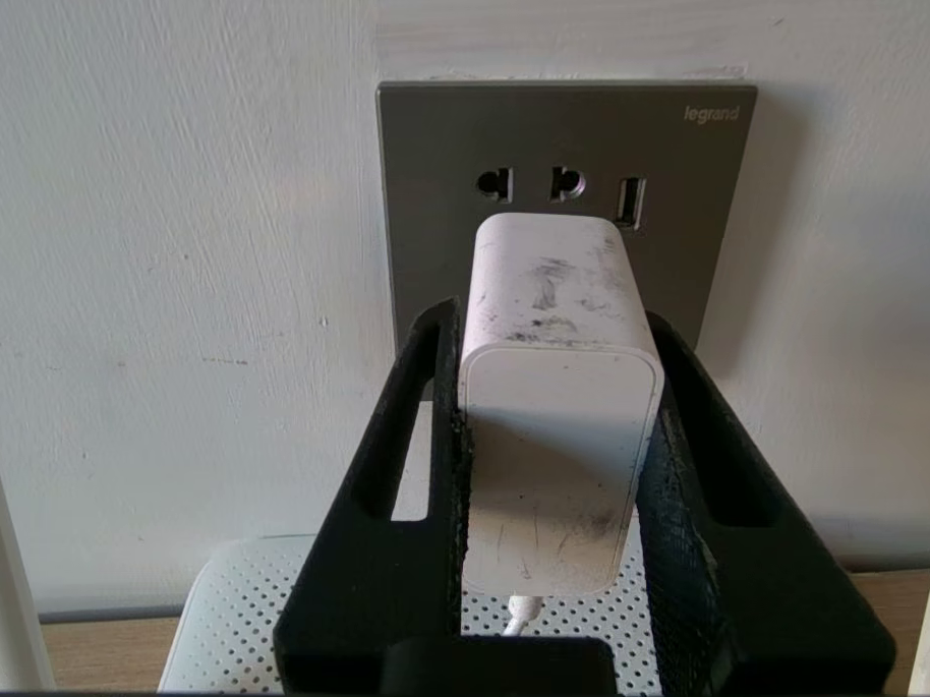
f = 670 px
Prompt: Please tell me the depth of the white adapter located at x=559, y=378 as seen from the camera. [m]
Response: 0.094 m

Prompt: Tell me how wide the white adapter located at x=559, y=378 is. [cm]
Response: 2.9 cm

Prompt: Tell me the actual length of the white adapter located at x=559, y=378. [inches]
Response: 2.7 in

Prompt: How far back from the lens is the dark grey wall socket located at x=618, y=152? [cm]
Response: 15.8 cm

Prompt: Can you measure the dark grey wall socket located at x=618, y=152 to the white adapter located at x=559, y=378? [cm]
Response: 8.5 cm

